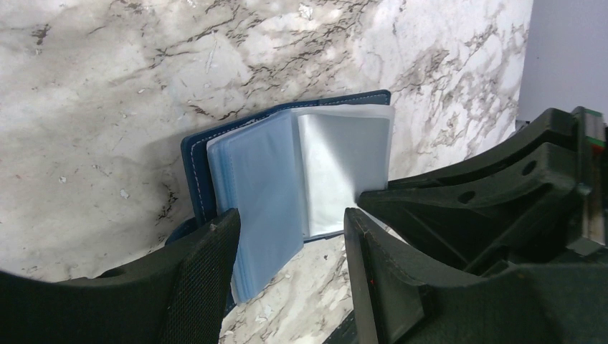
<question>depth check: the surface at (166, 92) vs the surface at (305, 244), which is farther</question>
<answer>the surface at (305, 244)</answer>
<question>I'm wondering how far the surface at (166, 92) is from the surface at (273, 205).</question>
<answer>about 8.0cm</answer>
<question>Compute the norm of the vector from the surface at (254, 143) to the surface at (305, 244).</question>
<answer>about 11.1cm</answer>
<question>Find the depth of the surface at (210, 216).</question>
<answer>about 14.7cm</answer>
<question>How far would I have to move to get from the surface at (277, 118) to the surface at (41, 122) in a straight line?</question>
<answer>about 10.0cm</answer>
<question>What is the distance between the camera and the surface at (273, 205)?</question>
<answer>about 17.8cm</answer>
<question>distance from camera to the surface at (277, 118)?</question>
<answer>about 17.1cm</answer>
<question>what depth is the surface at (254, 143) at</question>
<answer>about 15.6cm</answer>
